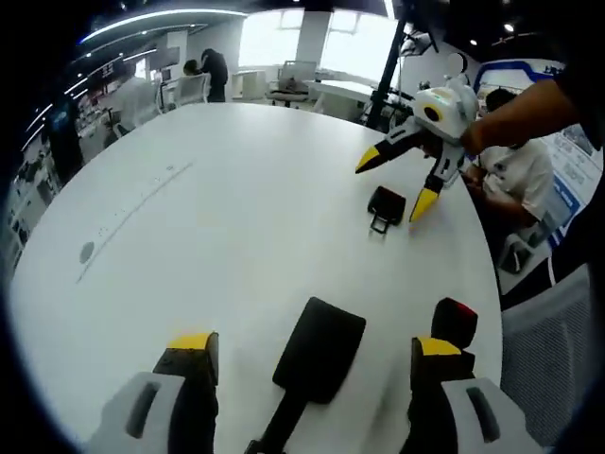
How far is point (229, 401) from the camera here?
11.1cm

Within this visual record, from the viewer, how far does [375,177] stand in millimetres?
334

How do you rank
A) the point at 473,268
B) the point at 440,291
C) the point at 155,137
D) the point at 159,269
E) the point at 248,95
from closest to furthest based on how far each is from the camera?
1. the point at 159,269
2. the point at 440,291
3. the point at 473,268
4. the point at 155,137
5. the point at 248,95

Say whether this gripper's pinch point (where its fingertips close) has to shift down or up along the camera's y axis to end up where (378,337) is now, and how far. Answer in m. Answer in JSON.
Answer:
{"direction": "down", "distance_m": 0.030}

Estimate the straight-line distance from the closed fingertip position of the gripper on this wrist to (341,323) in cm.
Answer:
3.0

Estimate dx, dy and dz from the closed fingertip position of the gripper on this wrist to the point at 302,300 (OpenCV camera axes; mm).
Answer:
(-12, -5, 63)

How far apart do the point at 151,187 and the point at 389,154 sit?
1.271 feet

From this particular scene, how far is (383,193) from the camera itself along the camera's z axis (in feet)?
0.83

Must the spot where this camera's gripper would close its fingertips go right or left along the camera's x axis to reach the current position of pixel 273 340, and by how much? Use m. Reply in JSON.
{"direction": "left", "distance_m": 0.035}

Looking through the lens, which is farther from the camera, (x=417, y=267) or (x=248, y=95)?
(x=248, y=95)

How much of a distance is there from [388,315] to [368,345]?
39 mm

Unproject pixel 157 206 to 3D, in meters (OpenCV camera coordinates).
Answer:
(-0.223, -0.052, 0.225)

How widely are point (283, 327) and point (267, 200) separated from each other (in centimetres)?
16.3

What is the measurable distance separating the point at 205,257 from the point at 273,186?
0.14 metres

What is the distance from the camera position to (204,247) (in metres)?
0.20

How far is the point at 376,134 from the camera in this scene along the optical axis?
0.51m

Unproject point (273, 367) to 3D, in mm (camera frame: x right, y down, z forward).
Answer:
(-30, 101, 137)

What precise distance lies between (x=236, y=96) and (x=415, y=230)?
4358mm

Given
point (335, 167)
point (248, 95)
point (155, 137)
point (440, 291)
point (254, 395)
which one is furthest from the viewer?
point (248, 95)

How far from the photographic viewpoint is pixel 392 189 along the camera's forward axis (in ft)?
1.05

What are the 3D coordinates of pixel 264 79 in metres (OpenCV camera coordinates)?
(-0.875, -3.047, 2.769)

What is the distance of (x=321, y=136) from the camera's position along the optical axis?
0.42m

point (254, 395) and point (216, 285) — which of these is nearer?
point (254, 395)

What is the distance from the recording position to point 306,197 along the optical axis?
27.0cm

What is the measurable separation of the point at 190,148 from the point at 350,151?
346 mm

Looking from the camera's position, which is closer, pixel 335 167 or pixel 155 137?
pixel 335 167

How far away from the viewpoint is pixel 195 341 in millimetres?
83
